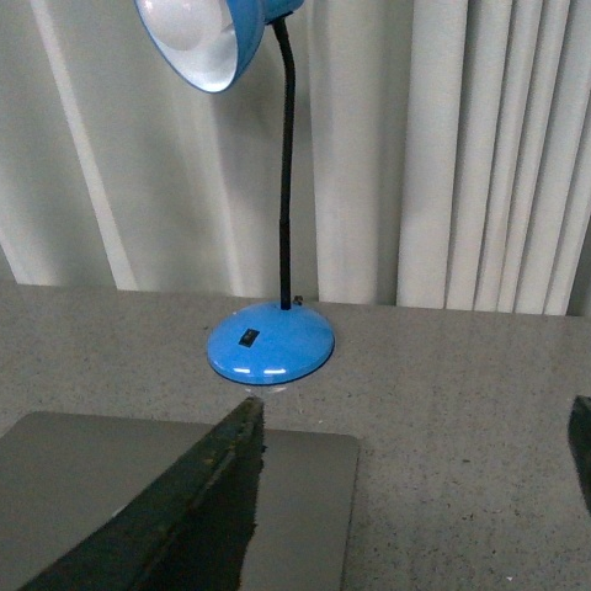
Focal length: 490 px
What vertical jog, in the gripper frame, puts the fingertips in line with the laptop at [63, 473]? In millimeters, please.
The gripper should go 247 mm down.

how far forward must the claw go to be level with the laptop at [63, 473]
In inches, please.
The laptop at [63, 473]: 7.6 in.

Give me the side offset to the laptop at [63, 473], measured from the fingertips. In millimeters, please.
256 mm left, roughly.

